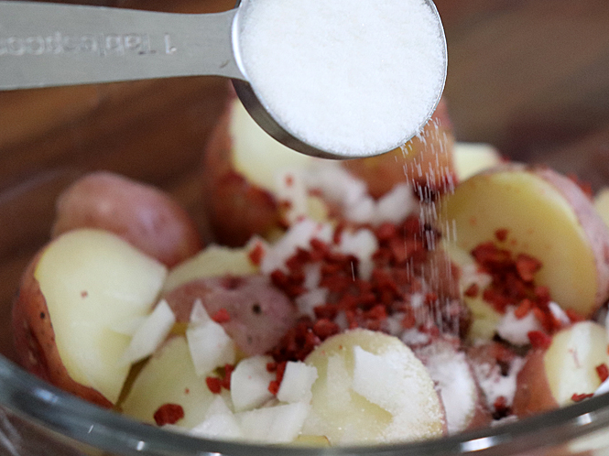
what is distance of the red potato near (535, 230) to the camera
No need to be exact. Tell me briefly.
I'd say 31 cm.
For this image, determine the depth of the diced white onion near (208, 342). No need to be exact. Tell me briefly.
Close to 29 cm.
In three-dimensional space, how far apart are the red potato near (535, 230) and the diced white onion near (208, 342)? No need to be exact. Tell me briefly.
8 cm
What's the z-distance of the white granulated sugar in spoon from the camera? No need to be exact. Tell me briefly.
The white granulated sugar in spoon sits about 27 cm away.
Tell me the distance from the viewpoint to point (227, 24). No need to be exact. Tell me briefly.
The depth is 26 cm.
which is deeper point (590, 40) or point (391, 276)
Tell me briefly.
Probably point (590, 40).
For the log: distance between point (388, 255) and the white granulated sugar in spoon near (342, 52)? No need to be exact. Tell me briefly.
It's about 7 cm.
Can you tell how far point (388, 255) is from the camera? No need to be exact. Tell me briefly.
About 32 cm from the camera.
